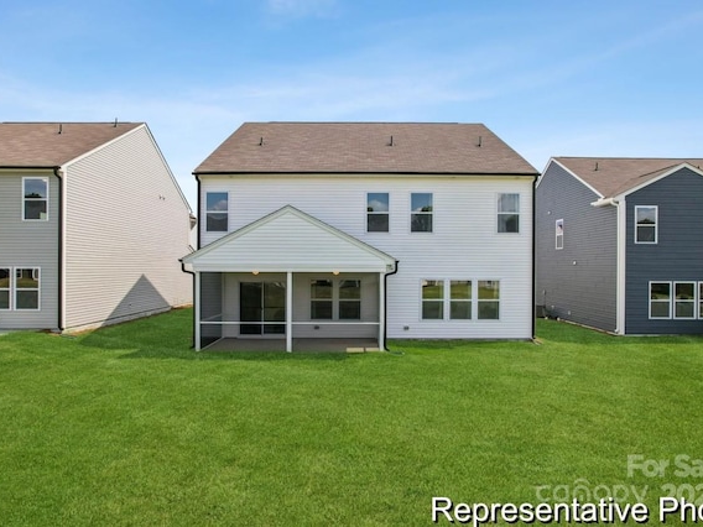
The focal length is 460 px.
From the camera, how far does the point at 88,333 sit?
16.3 m

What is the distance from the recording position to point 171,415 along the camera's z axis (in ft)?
26.2

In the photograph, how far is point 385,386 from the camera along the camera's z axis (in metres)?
9.89

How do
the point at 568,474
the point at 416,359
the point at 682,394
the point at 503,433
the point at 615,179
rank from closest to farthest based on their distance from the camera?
1. the point at 568,474
2. the point at 503,433
3. the point at 682,394
4. the point at 416,359
5. the point at 615,179

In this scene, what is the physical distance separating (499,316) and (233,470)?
1211cm

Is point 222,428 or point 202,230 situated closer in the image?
point 222,428

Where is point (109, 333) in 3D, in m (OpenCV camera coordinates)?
(-8.65, 2.50, 16.74)

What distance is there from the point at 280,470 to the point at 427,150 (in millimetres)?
14109

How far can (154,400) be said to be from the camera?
8.80 meters

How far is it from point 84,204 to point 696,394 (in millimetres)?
19337

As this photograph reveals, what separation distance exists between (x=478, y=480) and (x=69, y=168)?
55.1ft

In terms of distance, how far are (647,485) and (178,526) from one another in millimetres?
5431

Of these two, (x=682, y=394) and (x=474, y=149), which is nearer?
(x=682, y=394)

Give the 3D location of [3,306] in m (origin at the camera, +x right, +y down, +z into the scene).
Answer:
(-11.88, 1.46, 16.03)

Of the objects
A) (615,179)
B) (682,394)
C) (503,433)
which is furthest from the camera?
(615,179)

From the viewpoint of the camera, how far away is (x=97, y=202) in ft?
59.6

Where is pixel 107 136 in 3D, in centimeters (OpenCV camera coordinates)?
(-1018, -529, 1951)

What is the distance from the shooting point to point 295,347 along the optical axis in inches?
566

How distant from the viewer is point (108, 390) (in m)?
9.42

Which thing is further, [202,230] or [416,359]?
[202,230]

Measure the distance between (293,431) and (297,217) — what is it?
7658mm

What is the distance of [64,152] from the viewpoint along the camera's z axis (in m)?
17.3

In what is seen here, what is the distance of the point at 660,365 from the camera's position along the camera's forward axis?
1224 centimetres
